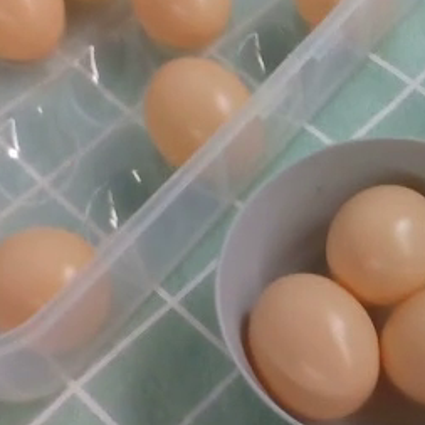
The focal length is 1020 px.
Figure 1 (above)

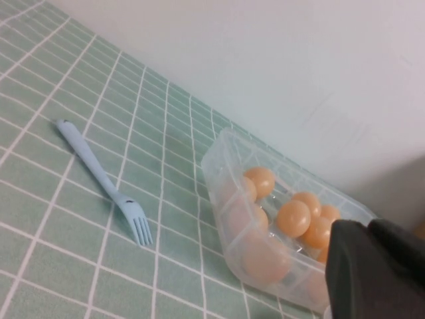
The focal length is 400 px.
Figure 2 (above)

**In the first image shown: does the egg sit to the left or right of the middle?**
right

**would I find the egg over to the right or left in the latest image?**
right

